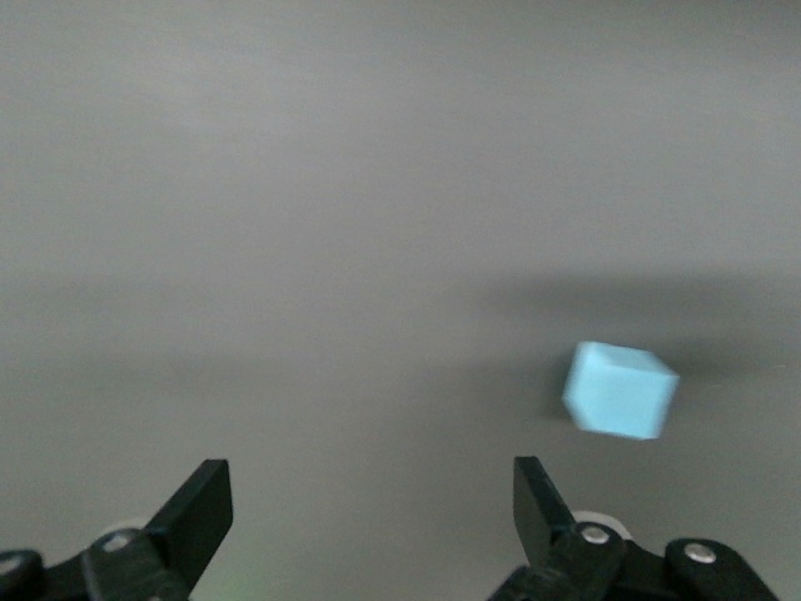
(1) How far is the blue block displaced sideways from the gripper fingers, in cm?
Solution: Right 18.9 cm.
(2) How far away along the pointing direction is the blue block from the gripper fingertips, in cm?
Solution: 23.8 cm.
